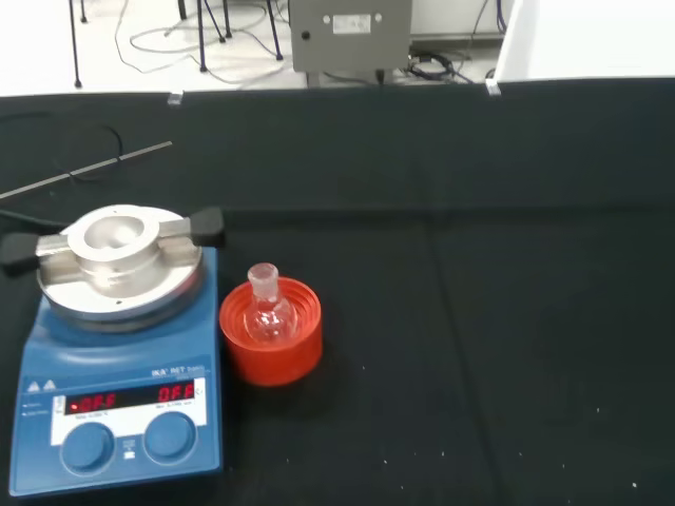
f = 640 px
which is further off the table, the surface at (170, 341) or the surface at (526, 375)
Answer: the surface at (170, 341)
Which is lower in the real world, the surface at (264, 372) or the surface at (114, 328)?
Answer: the surface at (264, 372)
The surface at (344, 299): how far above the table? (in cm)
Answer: approx. 0.0 centimeters
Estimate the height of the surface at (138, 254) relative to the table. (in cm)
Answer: approx. 11.4 centimeters
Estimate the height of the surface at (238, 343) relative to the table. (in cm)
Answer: approx. 4.6 centimeters
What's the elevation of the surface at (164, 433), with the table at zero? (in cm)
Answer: approx. 4.3 centimeters
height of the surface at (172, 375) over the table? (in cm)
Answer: approx. 5.2 centimeters
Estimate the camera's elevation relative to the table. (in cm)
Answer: approx. 48.3 centimeters
